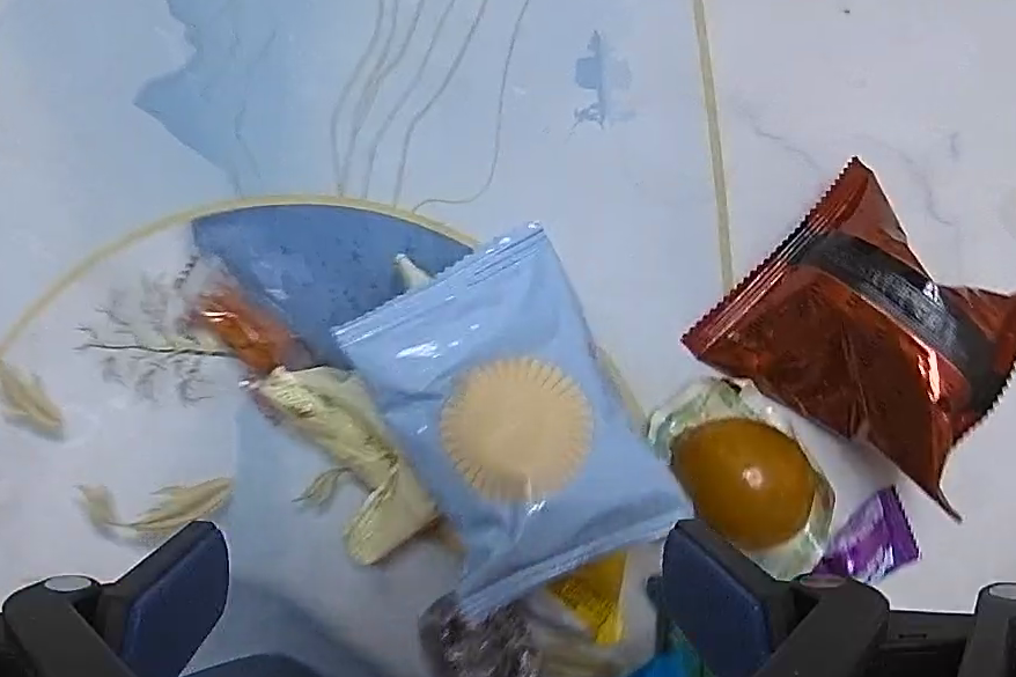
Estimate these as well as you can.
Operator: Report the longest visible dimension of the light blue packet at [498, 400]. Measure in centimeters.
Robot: 8.2 cm
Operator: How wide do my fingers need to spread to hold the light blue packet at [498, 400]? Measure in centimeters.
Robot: 5.2 cm
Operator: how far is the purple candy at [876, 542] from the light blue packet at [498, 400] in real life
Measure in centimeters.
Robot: 15.2 cm
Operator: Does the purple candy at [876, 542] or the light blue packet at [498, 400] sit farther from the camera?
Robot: the purple candy
